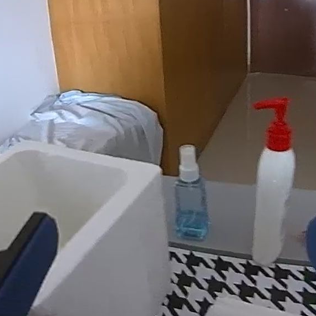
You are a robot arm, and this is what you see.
Of the two, the houndstooth table cover at x=237, y=273 and the spot at x=237, y=53, which one is farther back?
The spot at x=237, y=53.
Now determine: the small blue spray bottle at x=192, y=195 or the white foam box at x=110, y=274, which is farther from the camera?
The small blue spray bottle.
What's the camera depth reading for the spot at x=185, y=137 (metres)?
1.825 metres.
Report the depth value at the spot at x=91, y=174. Answer in metres.
0.323 metres.
What is the range offset of the spot at x=278, y=256 behind the spot at x=13, y=300 (metres)?
0.305 metres.
What's the distance to the spot at x=127, y=94 from the camera position (metres)?
1.558 metres.
